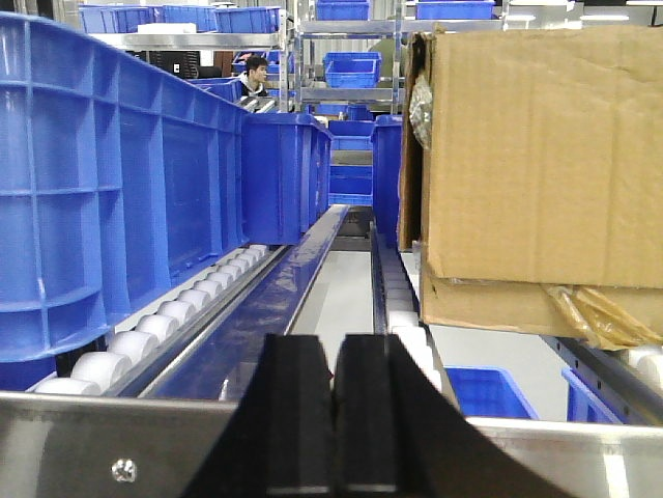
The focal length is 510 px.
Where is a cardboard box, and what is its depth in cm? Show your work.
Pixel: (539, 156)
Opposite edges: (530, 30), (530, 333)
Size in the image = 333 - 30 = 303 px
Real size ~ 19.3 cm
Distance = focal length * real size / size in the image = 510 * 19.3 / 303 = 32.5 cm
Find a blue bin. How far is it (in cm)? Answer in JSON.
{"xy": [105, 176], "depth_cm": 29.5}
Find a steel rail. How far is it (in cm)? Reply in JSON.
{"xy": [94, 430], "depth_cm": 18.9}
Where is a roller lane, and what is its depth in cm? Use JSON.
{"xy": [167, 316], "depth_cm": 36.0}
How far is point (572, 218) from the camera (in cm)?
31.9
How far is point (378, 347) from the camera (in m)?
0.106
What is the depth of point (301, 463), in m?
0.074
